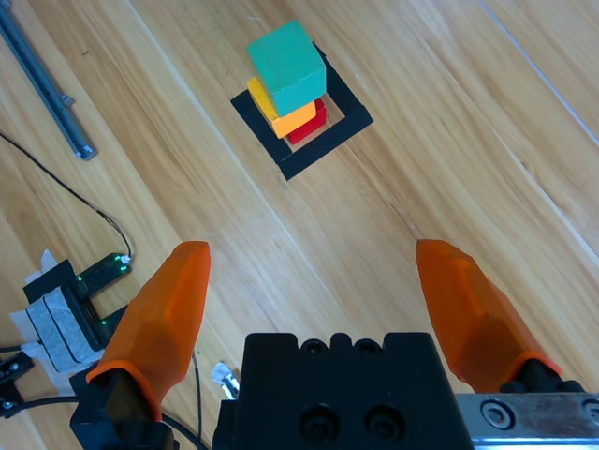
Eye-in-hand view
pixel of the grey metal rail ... (41,84)
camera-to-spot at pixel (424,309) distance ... 34.0cm.
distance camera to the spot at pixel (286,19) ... 37.1cm.
